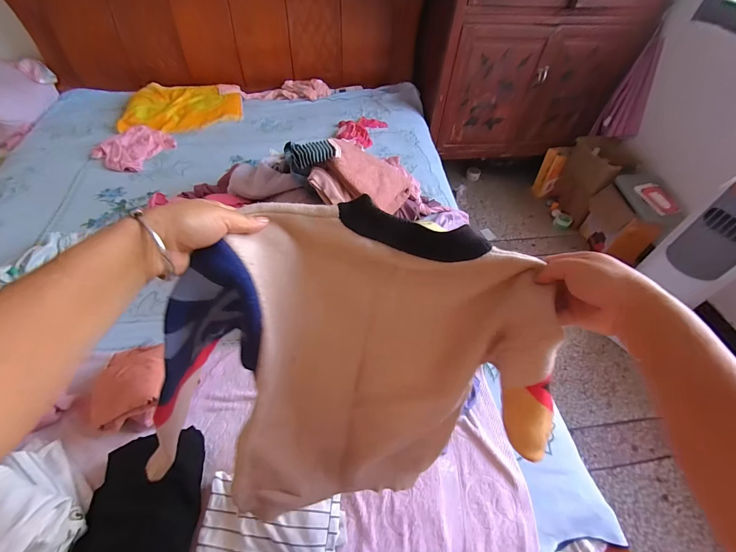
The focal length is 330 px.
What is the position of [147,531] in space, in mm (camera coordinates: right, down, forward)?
(-441, 512, 670)

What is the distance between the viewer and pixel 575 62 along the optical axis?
1927 millimetres

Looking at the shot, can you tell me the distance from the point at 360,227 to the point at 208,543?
2.294 feet

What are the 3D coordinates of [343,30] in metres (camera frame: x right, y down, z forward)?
(-0.141, -1.440, 1.964)

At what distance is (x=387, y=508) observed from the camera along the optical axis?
716 mm

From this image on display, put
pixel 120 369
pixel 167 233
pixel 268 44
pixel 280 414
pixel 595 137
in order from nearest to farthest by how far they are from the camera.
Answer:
pixel 167 233
pixel 280 414
pixel 120 369
pixel 268 44
pixel 595 137

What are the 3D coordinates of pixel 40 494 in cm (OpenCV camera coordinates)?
(-61.5, 41.1, 62.9)

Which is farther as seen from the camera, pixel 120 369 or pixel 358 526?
pixel 120 369

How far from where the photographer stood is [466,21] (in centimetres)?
168.4

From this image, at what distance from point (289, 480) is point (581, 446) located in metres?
1.343

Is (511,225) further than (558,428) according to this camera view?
Yes

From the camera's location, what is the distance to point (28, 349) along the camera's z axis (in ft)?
0.697

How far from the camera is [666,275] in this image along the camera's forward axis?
1.372m

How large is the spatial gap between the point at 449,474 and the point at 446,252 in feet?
2.052

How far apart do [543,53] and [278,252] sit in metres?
2.179

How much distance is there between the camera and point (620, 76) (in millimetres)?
2021

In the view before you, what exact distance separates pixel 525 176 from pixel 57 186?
9.476 ft

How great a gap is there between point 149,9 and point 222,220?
233.9cm

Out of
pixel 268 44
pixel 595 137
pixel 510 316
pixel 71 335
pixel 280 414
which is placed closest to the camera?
pixel 71 335

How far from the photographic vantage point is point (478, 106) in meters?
2.031

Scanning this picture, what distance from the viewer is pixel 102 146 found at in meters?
1.584

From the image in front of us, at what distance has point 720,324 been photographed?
1.538 meters

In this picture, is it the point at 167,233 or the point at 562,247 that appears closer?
the point at 167,233
